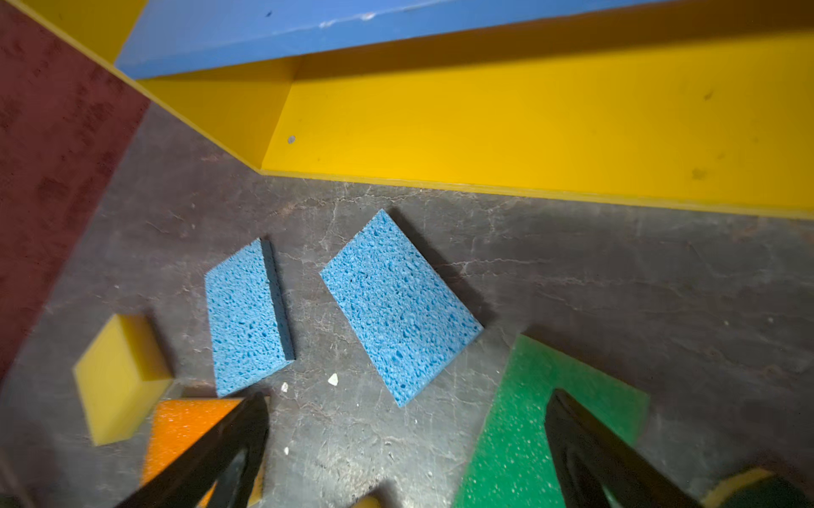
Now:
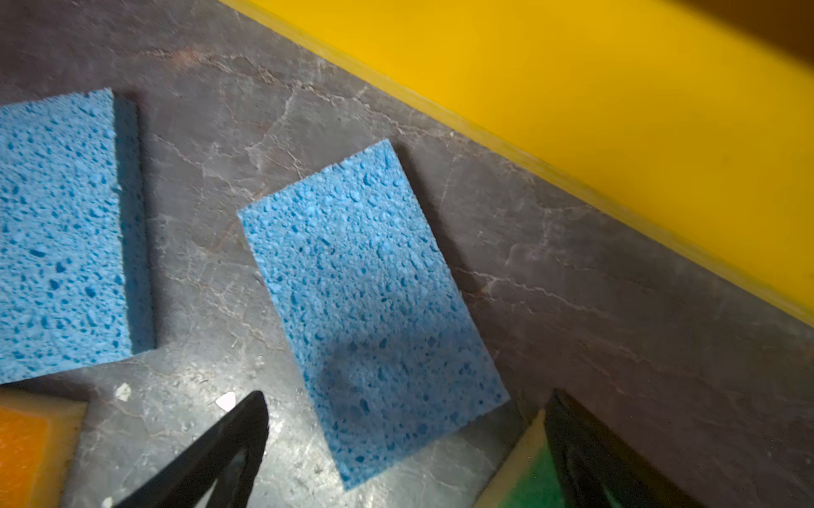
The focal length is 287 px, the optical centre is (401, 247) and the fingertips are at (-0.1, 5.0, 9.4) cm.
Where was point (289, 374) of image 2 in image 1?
[361, 354]
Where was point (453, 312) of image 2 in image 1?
[437, 287]
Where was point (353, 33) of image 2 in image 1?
[357, 164]
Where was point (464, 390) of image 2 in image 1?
[453, 330]
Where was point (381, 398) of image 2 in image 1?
[407, 348]
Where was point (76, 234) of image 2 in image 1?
[255, 308]
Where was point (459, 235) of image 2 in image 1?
[438, 245]
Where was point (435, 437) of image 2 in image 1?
[443, 363]
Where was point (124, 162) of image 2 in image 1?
[268, 268]
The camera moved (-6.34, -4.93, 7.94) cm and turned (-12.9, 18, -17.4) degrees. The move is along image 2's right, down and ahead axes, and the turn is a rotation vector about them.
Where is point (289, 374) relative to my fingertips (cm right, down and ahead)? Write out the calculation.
Same point in image 1: (361, 354)
Lens distortion: small
Corrected for the turn = (361, 354) rotated by (12.9, -18, 17.4) degrees = (244, 262)
Parallax in y = 262 - 374 = -112 px
Pixels from centre = 262 - 247 = 15 px
Depth = (focal length × move down - pixels from centre × move ahead) / parallax = (287 × (-4.93) - 15 × 7.94) / (-112) = (-1414.91 - 119.1) / (-112) = -1534.01 / (-112) = 13.7 cm
Right of the camera ≈ -5.4 cm
Down from the camera ≈ 5.7 cm
Offset = (right, down, depth) - fingertips = (-5.4, 5.7, 13.7) - (-0.1, 5.0, 9.4) = (-5.3, 0.7, 4.3) cm
Between the fingers? no
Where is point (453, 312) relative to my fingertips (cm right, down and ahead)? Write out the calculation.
Same point in image 1: (437, 287)
Lens distortion: small
Corrected for the turn = (437, 287) rotated by (12.9, -18, 17.4) degrees = (343, 218)
Parallax in x = 343 - 453 = -110 px
Pixels from centre = 343 - 401 = -58 px
Depth = (focal length × move right - pixels from centre × move ahead) / parallax = (287 × (-6.34) - (-58) × 7.94) / (-110) = (-1819.58 - (-460.52)) / (-110) = -1359.06 / (-110) = 12.4 cm
Right of the camera = (x - centre x) × depth / focal length = (453 - 401) × 12.4 / 287 = 2.2 cm
Down from the camera = (y - centre y) × depth / focal length = (312 - 247) × 12.4 / 287 = 2.8 cm
Offset = (right, down, depth) - fingertips = (2.2, 2.8, 12.4) - (-0.1, 5.0, 9.4) = (2.3, -2.2, 3.0) cm
Between the fingers? no
